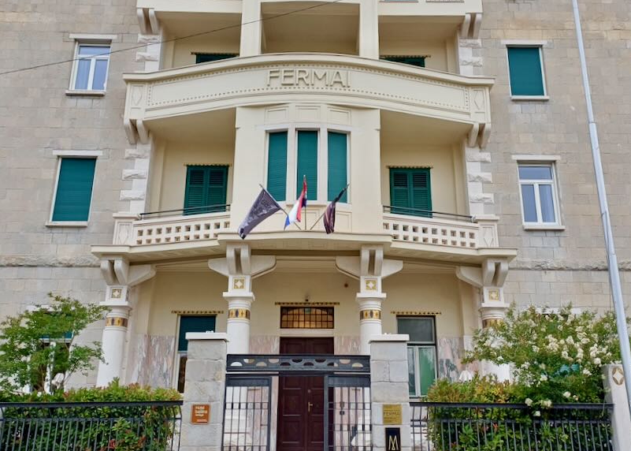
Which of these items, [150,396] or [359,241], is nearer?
[150,396]

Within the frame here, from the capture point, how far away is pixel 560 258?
54.7 ft

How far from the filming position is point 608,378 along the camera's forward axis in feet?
31.6

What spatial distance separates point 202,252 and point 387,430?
7743 mm

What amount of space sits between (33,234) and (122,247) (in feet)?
12.4

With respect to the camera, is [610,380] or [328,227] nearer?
[610,380]

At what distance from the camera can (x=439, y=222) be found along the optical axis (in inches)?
602

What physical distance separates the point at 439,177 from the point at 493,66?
14.2ft

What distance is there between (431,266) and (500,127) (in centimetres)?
553

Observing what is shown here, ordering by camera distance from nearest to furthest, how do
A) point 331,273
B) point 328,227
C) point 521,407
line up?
point 521,407 → point 328,227 → point 331,273

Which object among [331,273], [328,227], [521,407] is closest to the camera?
[521,407]

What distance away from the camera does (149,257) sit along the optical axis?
15.4 metres

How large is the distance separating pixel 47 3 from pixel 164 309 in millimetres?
11549

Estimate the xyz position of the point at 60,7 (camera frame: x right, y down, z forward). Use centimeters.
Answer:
(-883, -755, 1917)

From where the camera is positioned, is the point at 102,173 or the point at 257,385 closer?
the point at 257,385

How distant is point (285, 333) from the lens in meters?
16.3

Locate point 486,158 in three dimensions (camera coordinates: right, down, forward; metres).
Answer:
(5.46, -2.15, 17.44)

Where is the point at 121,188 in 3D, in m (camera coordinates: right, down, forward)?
(-6.01, -1.16, 17.21)

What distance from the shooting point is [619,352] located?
10631 mm

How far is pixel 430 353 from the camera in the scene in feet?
53.6

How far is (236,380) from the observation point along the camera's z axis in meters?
9.64

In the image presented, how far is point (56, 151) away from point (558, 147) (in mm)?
16171

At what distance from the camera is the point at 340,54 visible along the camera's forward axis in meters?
16.2
